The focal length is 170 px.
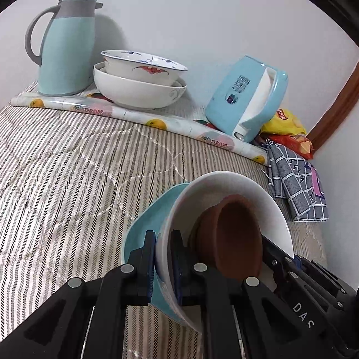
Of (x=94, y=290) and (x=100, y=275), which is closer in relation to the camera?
(x=94, y=290)

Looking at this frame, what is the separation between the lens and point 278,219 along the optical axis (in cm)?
13.5

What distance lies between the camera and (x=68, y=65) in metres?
0.226

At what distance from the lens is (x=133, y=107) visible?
279mm

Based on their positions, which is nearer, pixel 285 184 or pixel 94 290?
pixel 94 290

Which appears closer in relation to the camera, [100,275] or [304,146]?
[100,275]

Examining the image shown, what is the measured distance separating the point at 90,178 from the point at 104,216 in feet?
0.186

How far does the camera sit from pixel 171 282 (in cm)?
7.6

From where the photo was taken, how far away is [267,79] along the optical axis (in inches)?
10.44

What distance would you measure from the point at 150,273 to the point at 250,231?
95 mm

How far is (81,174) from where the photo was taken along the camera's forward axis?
19.6 centimetres

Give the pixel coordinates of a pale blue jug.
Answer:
(65, 49)

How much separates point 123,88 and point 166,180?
16.6 centimetres

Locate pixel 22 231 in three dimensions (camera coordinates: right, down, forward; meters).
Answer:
(-0.175, 0.055, 0.123)

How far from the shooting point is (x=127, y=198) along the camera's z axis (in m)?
0.204

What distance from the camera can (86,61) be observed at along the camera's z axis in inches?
10.04

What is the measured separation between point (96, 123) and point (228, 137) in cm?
25.5

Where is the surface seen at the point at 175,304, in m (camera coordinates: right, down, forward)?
(0.000, 0.062, 0.068)

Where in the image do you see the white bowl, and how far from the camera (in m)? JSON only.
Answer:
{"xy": [231, 187], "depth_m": 0.136}
